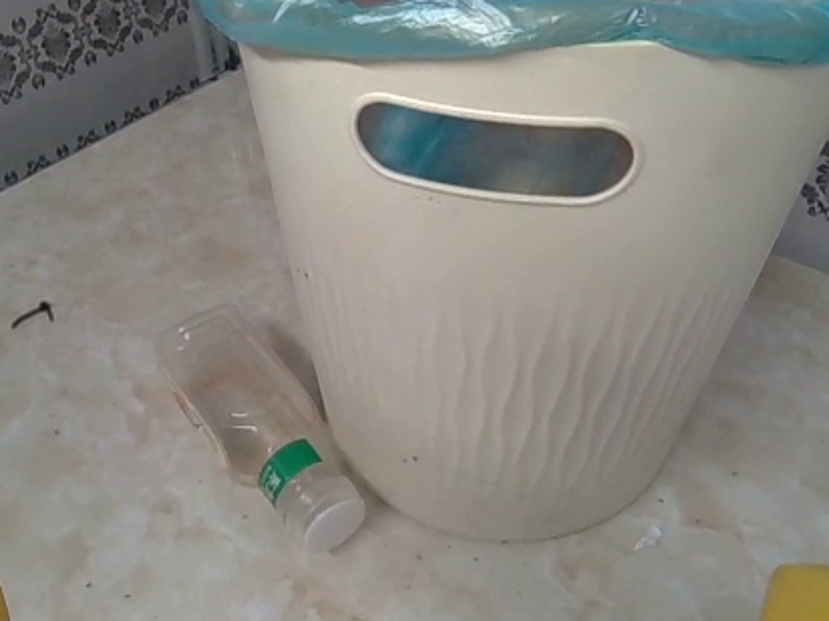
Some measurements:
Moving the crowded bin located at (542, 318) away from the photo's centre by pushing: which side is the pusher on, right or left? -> Left.
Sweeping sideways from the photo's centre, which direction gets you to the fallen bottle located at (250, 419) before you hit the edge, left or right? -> Left.
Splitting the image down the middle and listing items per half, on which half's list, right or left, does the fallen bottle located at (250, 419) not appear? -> Right.
